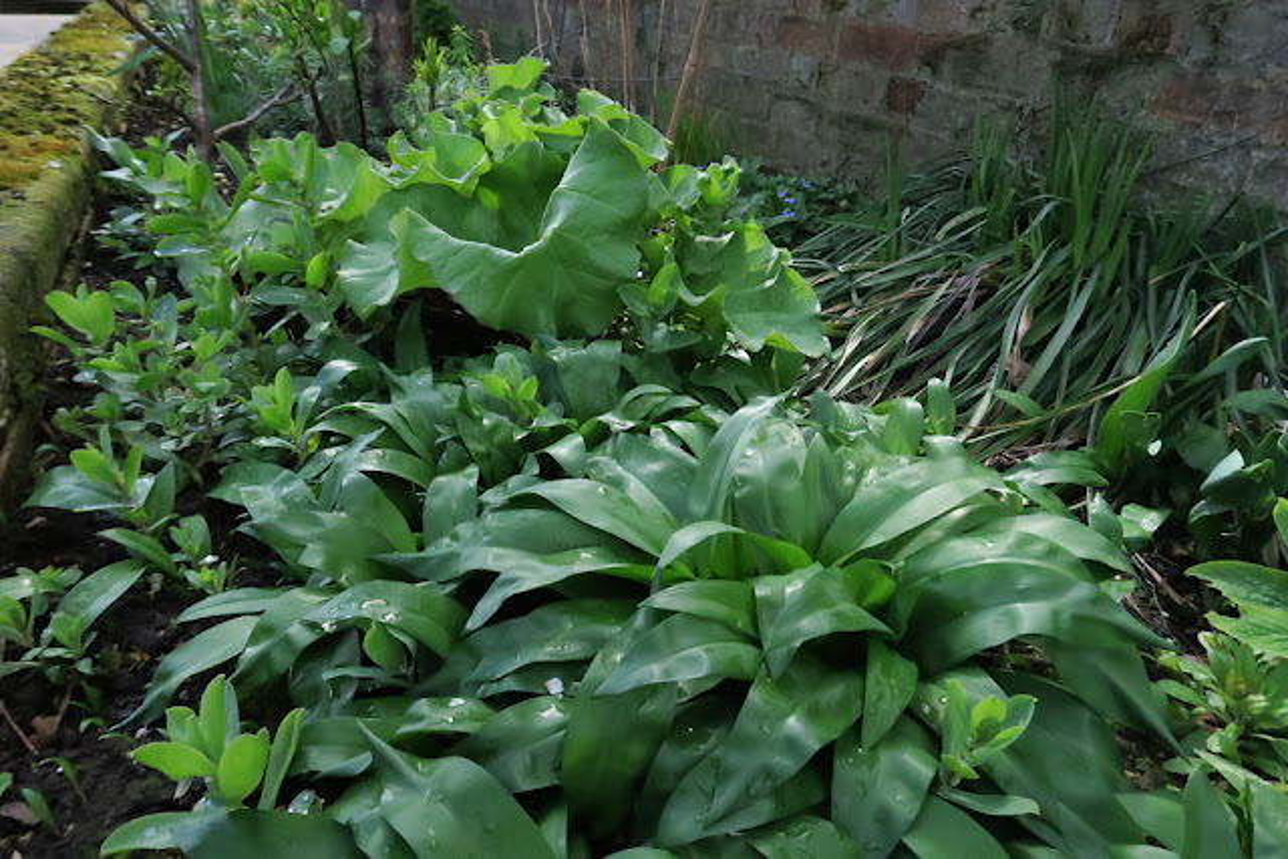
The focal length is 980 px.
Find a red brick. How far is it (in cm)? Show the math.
Location: (880, 45)
Endpoints: (842, 41), (916, 51)
Span in pixels = sqrt((916 - 842)**2 + (51 - 41)**2) = 75 px
Real span ~ 19.1 cm
Distance = focal length * real span / span in pixels = 980 * 19.1 / 75 = 249.6 cm
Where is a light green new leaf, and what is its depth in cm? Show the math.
Location: (558, 254)
Endpoints: (461, 304), (655, 182)
Span in pixels = sqrt((655 - 461)**2 + (304 - 182)**2) = 229 px
Real span ~ 35.2 cm
Distance = focal length * real span / span in pixels = 980 * 35.2 / 229 = 150.6 cm
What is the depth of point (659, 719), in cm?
105.4
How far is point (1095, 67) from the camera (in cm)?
206.5
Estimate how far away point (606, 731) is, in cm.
103.2
